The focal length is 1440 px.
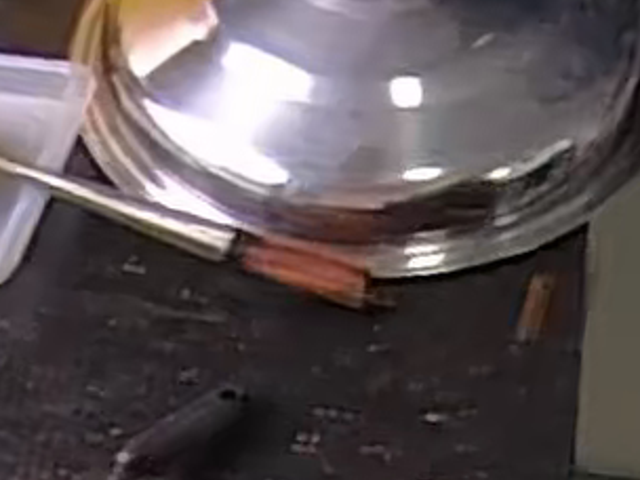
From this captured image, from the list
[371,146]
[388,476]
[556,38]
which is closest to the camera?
[388,476]

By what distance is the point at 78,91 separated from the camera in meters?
0.763

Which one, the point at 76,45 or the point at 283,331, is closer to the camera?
the point at 283,331

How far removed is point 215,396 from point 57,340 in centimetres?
9.8

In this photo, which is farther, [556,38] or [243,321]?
[556,38]

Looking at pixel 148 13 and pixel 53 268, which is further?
pixel 148 13

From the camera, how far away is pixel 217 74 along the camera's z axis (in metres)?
0.758

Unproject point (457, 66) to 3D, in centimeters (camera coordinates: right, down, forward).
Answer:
(7.0, -8.8, 74.6)

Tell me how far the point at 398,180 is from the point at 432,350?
0.288ft

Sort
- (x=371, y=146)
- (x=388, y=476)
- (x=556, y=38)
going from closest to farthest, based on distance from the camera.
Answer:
1. (x=388, y=476)
2. (x=371, y=146)
3. (x=556, y=38)

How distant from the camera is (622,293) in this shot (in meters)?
1.489

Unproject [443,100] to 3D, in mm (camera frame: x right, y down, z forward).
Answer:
(60, -69, 718)

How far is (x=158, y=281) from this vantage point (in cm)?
71.8

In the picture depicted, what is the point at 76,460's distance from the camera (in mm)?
640

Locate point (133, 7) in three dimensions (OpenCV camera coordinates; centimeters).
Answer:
(-10.9, -13.6, 83.7)

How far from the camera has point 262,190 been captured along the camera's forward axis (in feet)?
2.360

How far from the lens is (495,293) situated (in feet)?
2.324

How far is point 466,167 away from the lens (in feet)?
2.359

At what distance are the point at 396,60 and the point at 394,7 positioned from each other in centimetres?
3.0

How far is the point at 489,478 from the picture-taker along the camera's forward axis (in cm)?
63.5

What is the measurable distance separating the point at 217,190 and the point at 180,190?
0.032m

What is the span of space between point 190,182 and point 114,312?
0.297 feet

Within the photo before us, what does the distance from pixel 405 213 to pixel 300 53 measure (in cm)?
9.8
